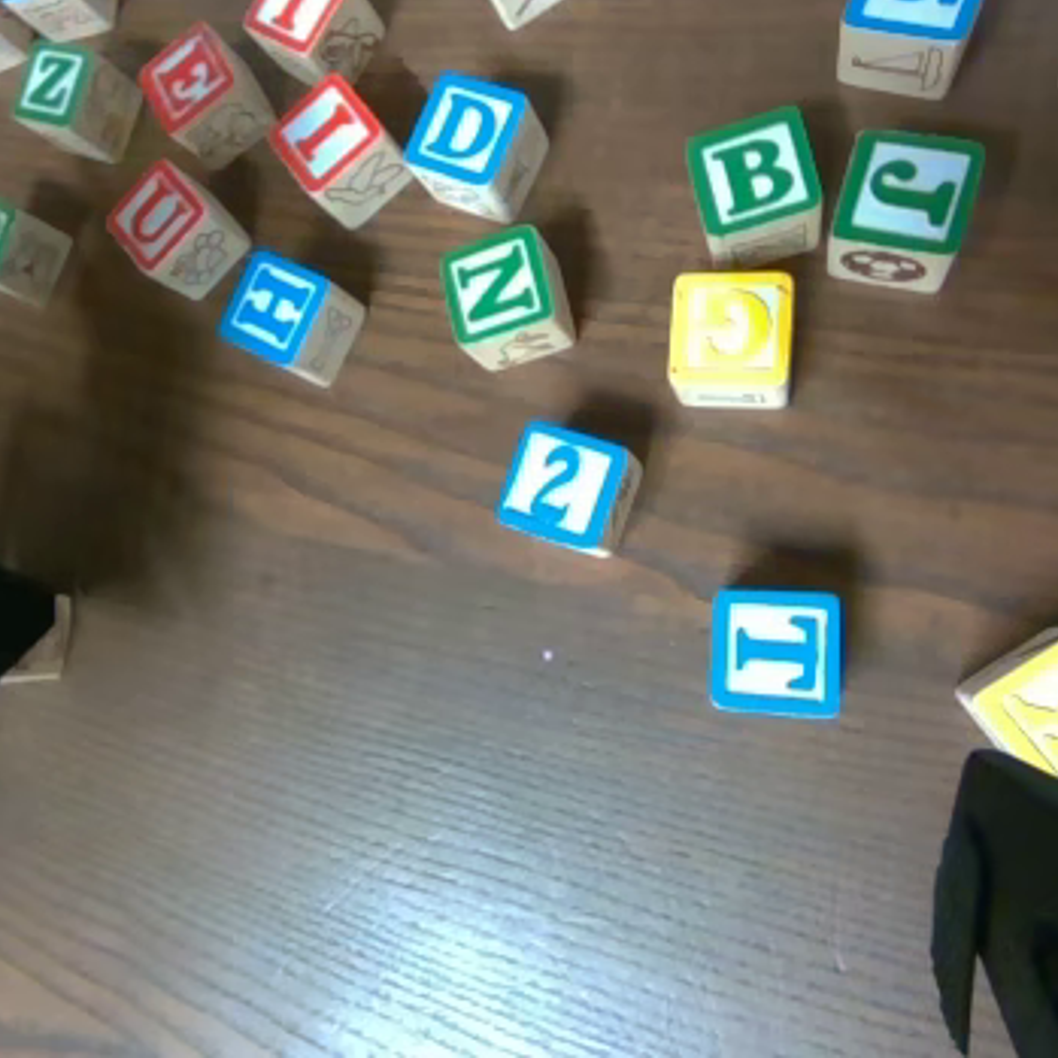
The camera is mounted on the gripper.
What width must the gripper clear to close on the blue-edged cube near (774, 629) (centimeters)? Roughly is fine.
Around 3 centimeters, I'd say.
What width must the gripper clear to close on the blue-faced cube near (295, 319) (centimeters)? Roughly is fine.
Around 4 centimeters, I'd say.
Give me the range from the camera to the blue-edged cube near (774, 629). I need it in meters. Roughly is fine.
Roughly 0.24 meters from the viewpoint.
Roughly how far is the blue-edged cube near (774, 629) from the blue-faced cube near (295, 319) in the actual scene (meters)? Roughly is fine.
I get 0.16 meters.
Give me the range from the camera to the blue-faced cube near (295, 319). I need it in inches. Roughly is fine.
Looks like 12 inches.
